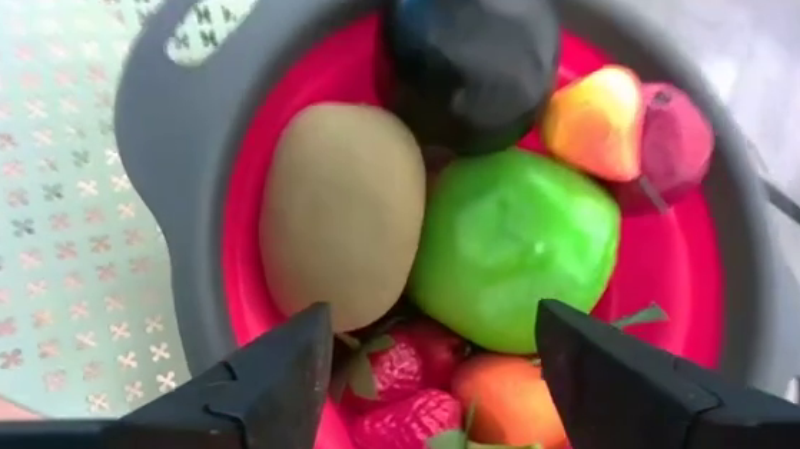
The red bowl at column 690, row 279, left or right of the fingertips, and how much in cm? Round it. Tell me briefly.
11 centimetres right.

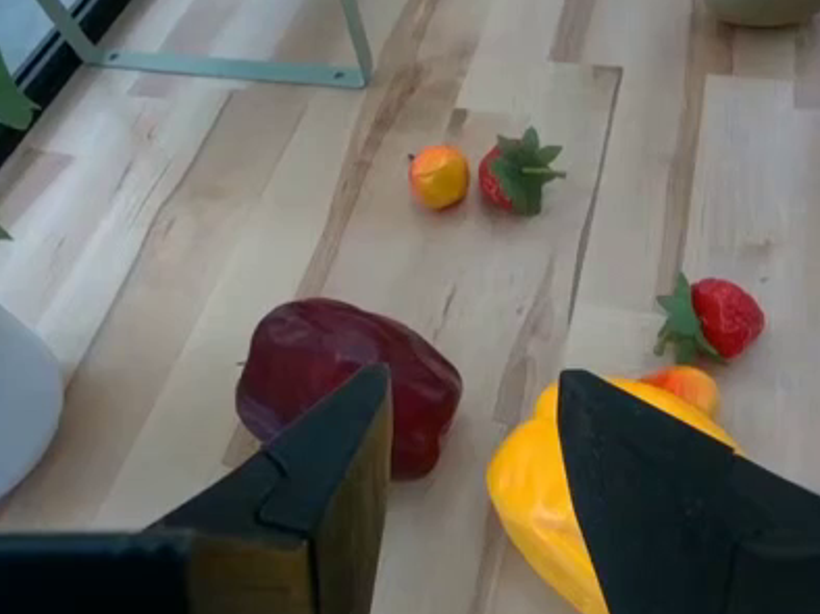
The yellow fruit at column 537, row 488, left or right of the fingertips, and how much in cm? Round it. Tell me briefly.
3 centimetres right.

